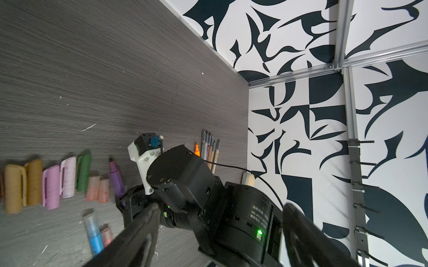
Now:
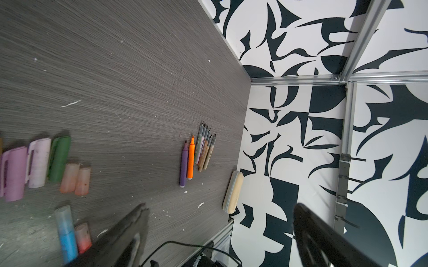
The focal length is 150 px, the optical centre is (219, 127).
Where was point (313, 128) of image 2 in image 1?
[316, 119]
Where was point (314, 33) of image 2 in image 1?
[296, 30]
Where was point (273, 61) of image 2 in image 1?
[265, 63]
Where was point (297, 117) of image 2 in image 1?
[298, 111]
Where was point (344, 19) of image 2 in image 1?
[320, 11]
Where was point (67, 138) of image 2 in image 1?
[88, 155]
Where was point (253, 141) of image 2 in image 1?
[259, 141]
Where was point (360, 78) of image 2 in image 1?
[354, 62]
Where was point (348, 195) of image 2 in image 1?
[363, 180]
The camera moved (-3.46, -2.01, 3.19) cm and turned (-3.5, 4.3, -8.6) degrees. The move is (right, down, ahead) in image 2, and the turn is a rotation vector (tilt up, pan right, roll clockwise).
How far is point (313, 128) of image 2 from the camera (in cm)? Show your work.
Same point in image 1: (316, 119)
Lens distortion: small
Without the rotation = (316, 119) rotated by (3.5, -4.3, 8.6) degrees = (302, 124)
Parallax in x = 302 - 313 = -11 px
Pixels from centre = 302 - 219 = 83 px
Depth = (focal length × move right - pixels from centre × move ahead) / parallax = (150 × (-3.46) - 83 × 3.19) / (-11) = (-519 - 264.77) / (-11) = -783.77 / (-11) = 71.3 cm
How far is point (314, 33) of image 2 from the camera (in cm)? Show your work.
Same point in image 1: (296, 30)
Lens distortion: small, but non-square pixels can throw off triangulation
Depth ≈ 49.9 cm
